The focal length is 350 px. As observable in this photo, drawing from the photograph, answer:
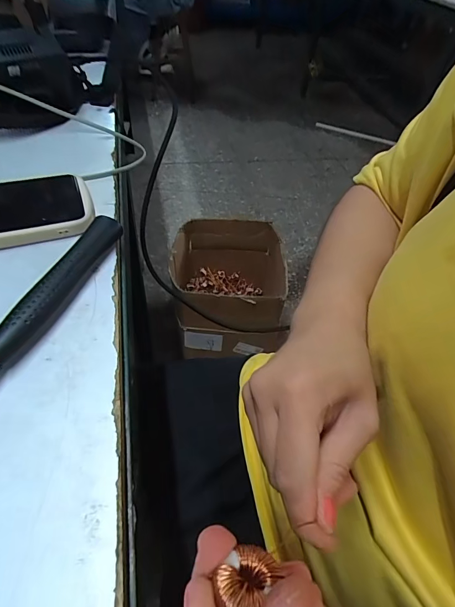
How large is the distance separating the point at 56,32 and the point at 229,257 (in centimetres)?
66.9

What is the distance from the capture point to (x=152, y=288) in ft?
3.897

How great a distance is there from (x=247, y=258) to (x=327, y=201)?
760mm

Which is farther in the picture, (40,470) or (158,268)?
(158,268)

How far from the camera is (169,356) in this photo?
964mm

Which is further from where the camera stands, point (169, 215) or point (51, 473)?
point (169, 215)

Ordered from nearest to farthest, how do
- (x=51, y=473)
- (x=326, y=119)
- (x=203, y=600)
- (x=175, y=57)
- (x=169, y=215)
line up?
1. (x=203, y=600)
2. (x=51, y=473)
3. (x=169, y=215)
4. (x=326, y=119)
5. (x=175, y=57)

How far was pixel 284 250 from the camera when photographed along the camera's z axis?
140.7 cm

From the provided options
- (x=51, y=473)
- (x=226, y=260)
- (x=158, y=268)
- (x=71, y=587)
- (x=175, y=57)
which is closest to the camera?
(x=71, y=587)

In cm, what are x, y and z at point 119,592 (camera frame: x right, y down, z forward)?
(-4.5, 12.1, 14.7)

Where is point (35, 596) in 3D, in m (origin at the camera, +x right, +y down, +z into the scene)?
(-0.079, 0.120, 0.144)

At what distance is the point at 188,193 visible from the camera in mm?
1598

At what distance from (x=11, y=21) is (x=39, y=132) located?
22.6cm

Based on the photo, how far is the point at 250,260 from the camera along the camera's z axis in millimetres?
1097

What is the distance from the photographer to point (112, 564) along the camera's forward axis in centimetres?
15.2

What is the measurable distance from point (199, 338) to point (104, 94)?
58.3 centimetres

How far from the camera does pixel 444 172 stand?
0.755 ft

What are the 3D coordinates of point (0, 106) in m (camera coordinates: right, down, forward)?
(-0.240, -0.209, 0.372)

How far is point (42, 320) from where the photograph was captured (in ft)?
0.708

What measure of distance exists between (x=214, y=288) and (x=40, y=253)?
0.832 metres

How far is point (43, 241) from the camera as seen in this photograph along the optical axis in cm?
27.5

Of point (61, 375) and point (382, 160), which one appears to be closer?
point (61, 375)

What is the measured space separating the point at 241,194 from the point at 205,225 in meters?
0.673
